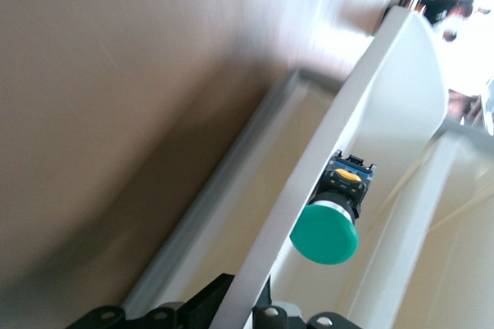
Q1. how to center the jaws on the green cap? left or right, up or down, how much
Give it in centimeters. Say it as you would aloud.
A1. Four centimetres to the right, two centimetres up.

